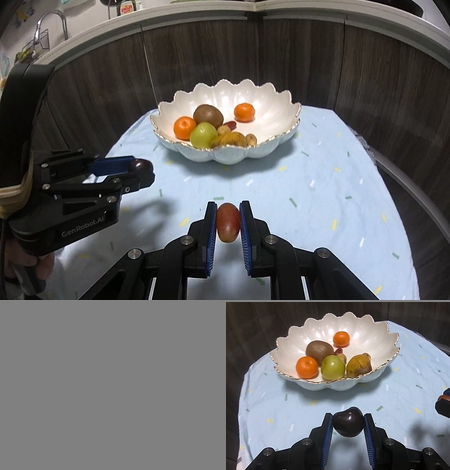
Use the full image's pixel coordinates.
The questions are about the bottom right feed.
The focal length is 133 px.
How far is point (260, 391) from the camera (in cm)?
25.5
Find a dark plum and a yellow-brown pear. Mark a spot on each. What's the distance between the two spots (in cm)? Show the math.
Dark plum: pixel (348, 425), depth ~ 11.0 cm
Yellow-brown pear: pixel (358, 366), depth ~ 22.4 cm
Gap in the image plane ~ 6.8 cm
Depth gap = 22.4 - 11.0 = 11.4 cm
Straight-line distance = sqrt(gap in the image plane**2 + depth gap**2) = sqrt(6.8**2 + 11.4**2) = 13.3 cm
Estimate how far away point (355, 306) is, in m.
0.522
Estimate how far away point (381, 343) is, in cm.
30.9
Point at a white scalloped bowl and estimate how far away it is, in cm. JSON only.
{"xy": [367, 330], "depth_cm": 34.6}
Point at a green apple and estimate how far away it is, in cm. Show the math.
Pixel: (333, 367)
Edge pixels: (320, 370), (345, 365)
Size in the image = sqrt((345 - 320)**2 + (370 - 365)**2) = 25 px
Physical size ~ 4.7 cm
Depth = focal length * physical size / size in the image = 133 * 4.7 / 25 = 25.0 cm
